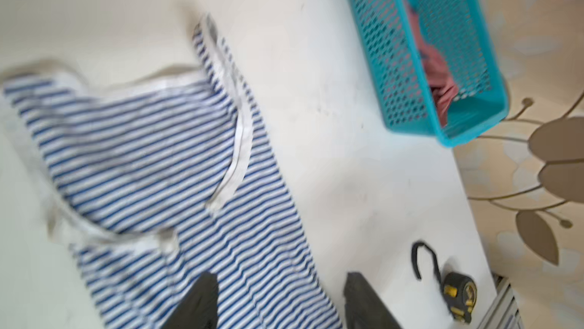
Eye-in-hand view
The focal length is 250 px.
[request] From the wrist camera view, is the striped cloth located at column 142, row 155 on the gripper's left side?
[reply] yes
[request] Please estimate how far the striped cloth located at column 142, row 155 lies ahead of the gripper tips along its pointing axis. Roughly is fine. Write numbers in words.
[reply] seventeen centimetres
